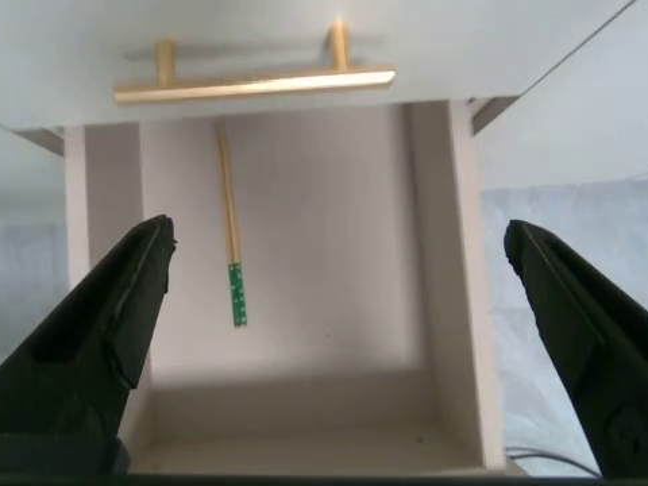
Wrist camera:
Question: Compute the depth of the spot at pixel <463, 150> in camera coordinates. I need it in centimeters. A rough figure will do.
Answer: 39 cm

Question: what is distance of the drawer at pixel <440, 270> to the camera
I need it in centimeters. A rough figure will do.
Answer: 46 cm

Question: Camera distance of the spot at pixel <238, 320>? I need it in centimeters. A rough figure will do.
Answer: 49 cm

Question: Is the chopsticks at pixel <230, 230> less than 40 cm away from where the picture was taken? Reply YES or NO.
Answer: NO

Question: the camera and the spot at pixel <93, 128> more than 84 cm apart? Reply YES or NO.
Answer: NO

